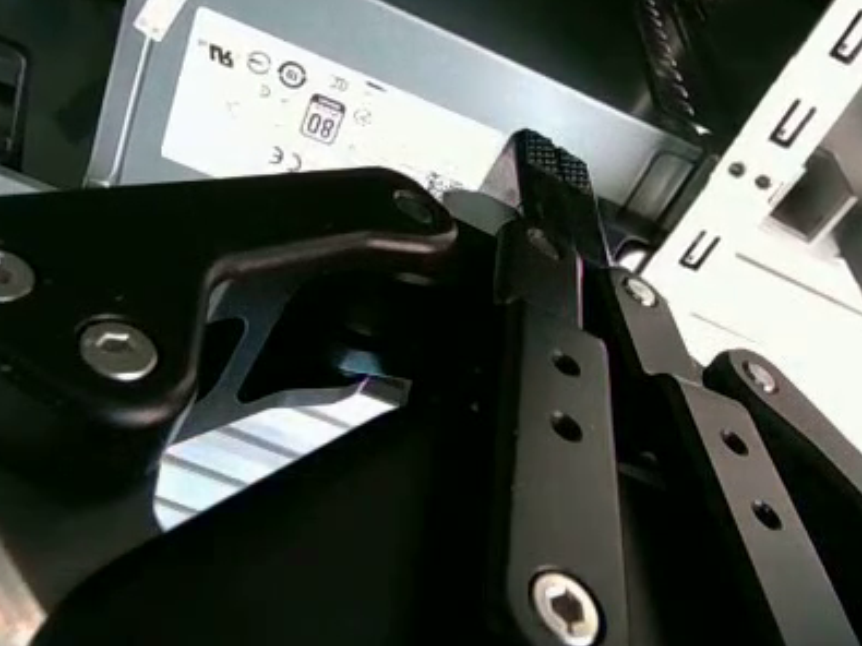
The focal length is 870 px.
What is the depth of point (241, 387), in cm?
10.0
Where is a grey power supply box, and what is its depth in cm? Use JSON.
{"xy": [334, 12], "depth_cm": 19.8}
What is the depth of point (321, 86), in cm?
20.8
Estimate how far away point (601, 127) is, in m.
0.21
